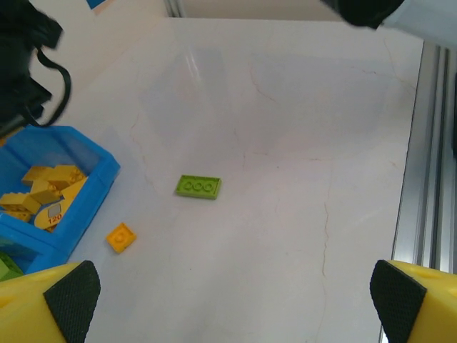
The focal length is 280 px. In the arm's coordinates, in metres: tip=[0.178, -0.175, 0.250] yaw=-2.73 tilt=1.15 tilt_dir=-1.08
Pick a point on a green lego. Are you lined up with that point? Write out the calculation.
Green lego: pixel (203, 187)
Going straight down, the gripper lands: below the image
Gap right in the image ≈ -0.085 m
Gap up in the image ≈ 0.214 m
Image right, in the arm's axes = (cos(yaw), sin(yaw)) = (cos(-2.73), sin(-2.73)) = (-0.916, -0.400)
Image up, in the arm's axes = (-sin(yaw), cos(yaw)) = (0.400, -0.916)
Move = gap right × image right + gap up × image up = -0.085 × (-0.916, -0.400) + 0.214 × (0.400, -0.916) = (0.163, -0.162) m
New position = tip + move = (0.178, -0.175) + (0.163, -0.162) = (0.341, -0.337) m
Distance to move = √(0.163² + (-0.162)²) = 0.230 m
Lined up (within 0.02 m)? 0.230 ≥ 0.02, so no
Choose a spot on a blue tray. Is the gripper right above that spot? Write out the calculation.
Blue tray: pixel (37, 250)
Going straight down, the gripper lands: below the image
Gap right in the image ≈ -0.268 m
Gap up in the image ≈ 0.105 m
Image right, in the arm's axes = (cos(yaw), sin(yaw)) = (cos(-2.73), sin(-2.73)) = (-0.916, -0.400)
Image up, in the arm's axes = (-sin(yaw), cos(yaw)) = (0.400, -0.916)
Move = gap right × image right + gap up × image up = -0.268 × (-0.916, -0.400) + 0.105 × (0.400, -0.916) = (0.287, 0.011) m
New position = tip + move = (0.178, -0.175) + (0.287, 0.011) = (0.465, -0.164) m
Distance to move = √(0.287² + 0.011²) = 0.287 m
Lined up (within 0.02 m)? 0.287 ≥ 0.02, so no
